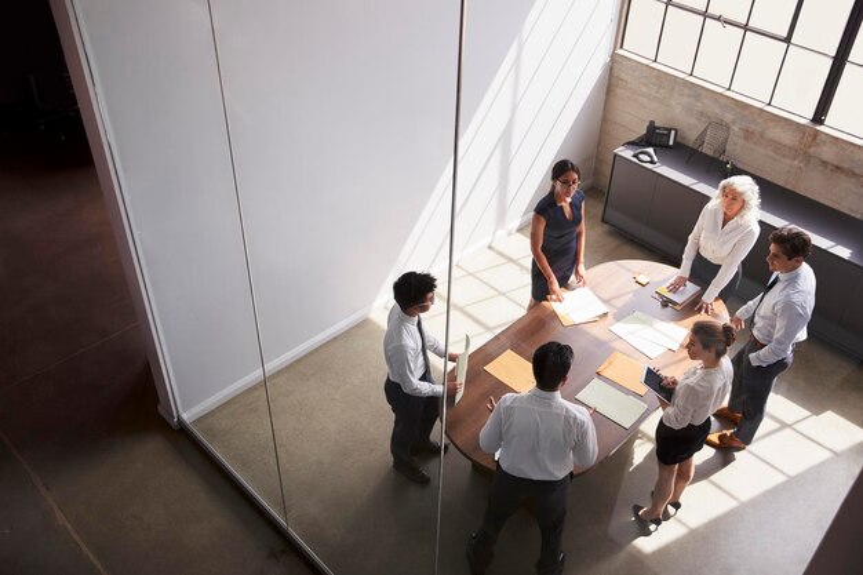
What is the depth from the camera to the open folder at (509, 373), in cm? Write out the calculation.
Edge pixels: (495, 358), (534, 385)
Real size across the line of sight ≈ 19.0 cm
Apparent size = √((534 - 495)² + (385 - 358)²) = 47 px
Focal length ≈ 760 px
Depth = focal length × real size / apparent size = 760 × 19.0 / 47 = 307.2 cm
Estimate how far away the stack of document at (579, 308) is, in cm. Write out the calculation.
Edge pixels: (559, 319), (597, 296)
Real size across the line of sight ≈ 21.7 cm
Apparent size = √((597 - 559)² + (319 - 296)²) = 44 px
Depth = focal length × real size / apparent size = 760 × 21.7 / 44 = 374.8 cm
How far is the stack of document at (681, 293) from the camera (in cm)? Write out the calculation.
Edge pixels: (656, 297), (701, 289)
Real size across the line of sight ≈ 22.7 cm
Apparent size = √((701 - 656)² + (297 - 289)²) = 46 px
Depth = focal length × real size / apparent size = 760 × 22.7 / 46 = 375.0 cm
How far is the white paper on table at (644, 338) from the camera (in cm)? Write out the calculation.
Edge pixels: (614, 323), (678, 349)
Real size across the line of sight ≈ 33.2 cm
Apparent size = √((678 - 614)² + (349 - 323)²) = 69 px
Depth = focal length × real size / apparent size = 760 × 33.2 / 69 = 365.7 cm
